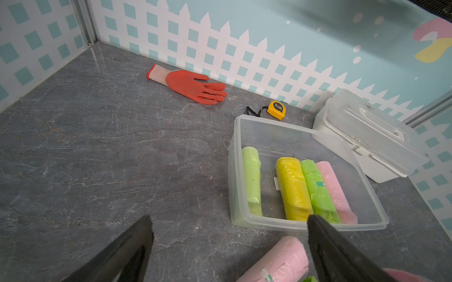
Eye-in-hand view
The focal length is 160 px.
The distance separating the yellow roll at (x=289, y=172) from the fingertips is 10.9 inches.
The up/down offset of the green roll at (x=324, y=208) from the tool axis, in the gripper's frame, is 6.9 inches down.
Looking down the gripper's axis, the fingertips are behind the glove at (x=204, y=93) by 15.9 inches.
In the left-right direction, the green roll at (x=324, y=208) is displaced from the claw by 7.6 inches to the right.
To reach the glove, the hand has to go left.
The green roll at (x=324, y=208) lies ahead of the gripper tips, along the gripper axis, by 6.3 inches.
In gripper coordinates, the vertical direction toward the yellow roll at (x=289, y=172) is down.
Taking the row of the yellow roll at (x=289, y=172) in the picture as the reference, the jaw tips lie below it.
